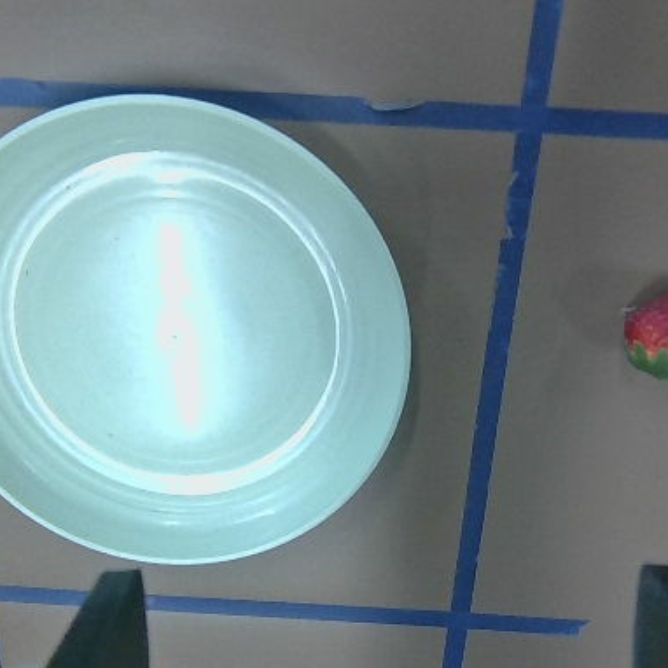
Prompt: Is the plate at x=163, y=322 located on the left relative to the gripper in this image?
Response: Yes.

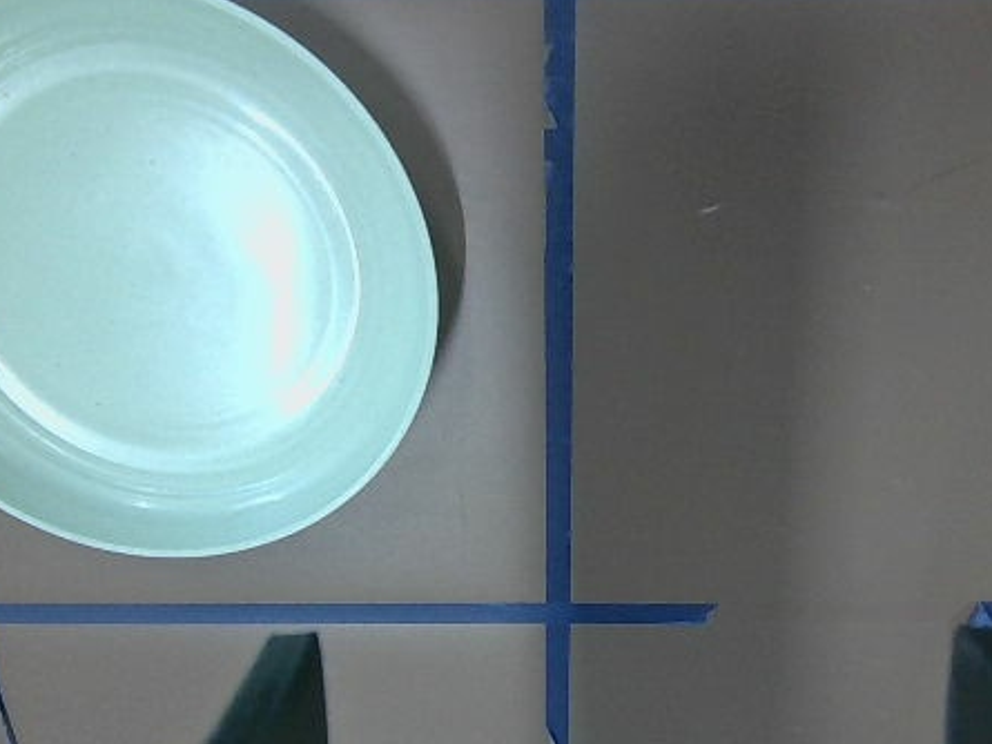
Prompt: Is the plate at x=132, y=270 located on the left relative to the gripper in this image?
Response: Yes.

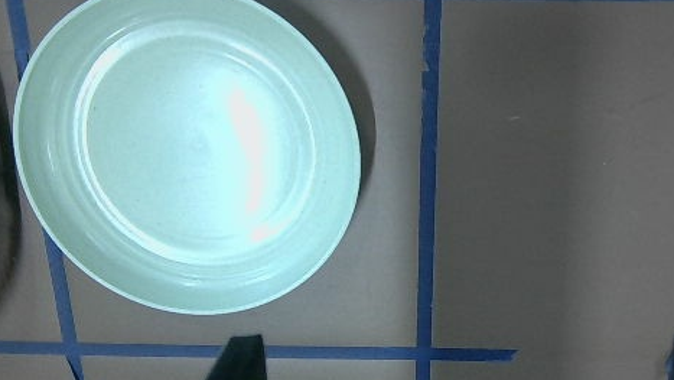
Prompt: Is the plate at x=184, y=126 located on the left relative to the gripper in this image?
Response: Yes.

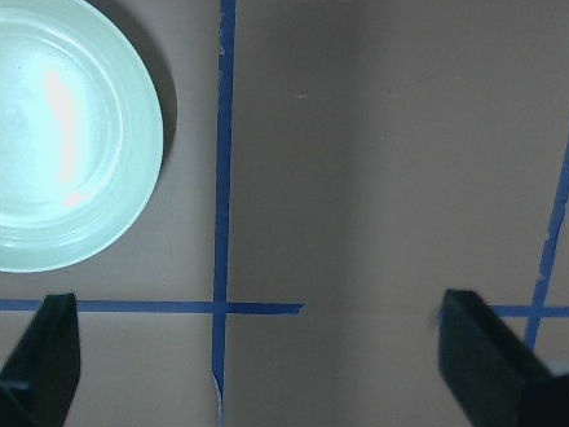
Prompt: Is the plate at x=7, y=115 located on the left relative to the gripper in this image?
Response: Yes.

